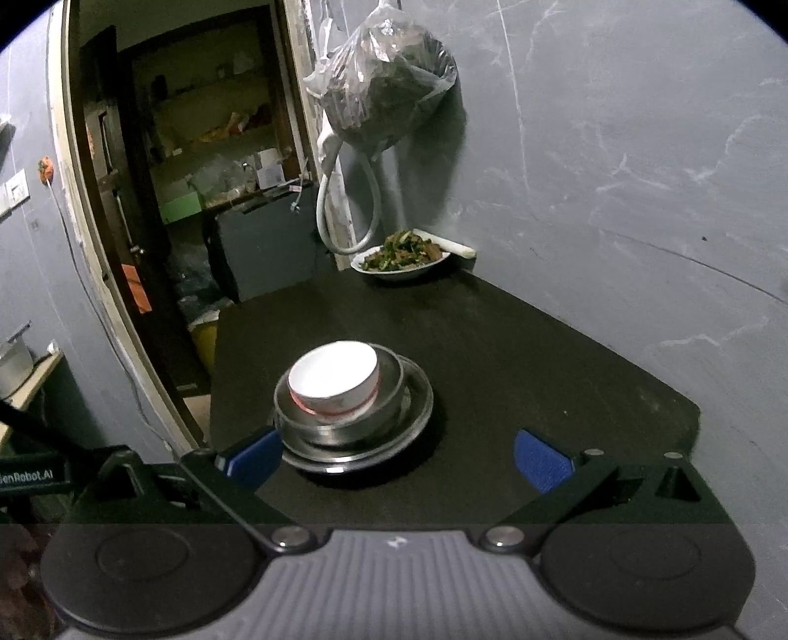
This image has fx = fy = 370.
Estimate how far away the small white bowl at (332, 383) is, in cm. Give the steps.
Real size ≈ 8.0 cm
Edge pixels: (290, 393), (378, 370)
Apparent size = √((378 − 290)² + (393 − 370)²) = 91 px
Depth = focal length × real size ÷ apparent size = 370 × 8.0 ÷ 91 = 32.5 cm
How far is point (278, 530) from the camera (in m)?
0.05
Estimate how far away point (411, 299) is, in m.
0.59
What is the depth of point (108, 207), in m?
1.17
